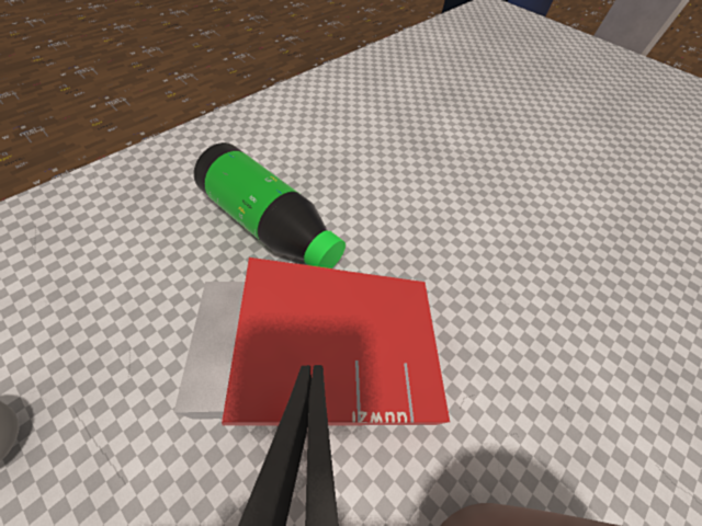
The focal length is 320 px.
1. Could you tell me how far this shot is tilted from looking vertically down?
32 deg
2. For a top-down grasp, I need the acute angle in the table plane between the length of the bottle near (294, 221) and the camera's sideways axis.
41 deg
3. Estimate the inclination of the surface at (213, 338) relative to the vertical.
90 deg
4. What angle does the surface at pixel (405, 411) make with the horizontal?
15 deg
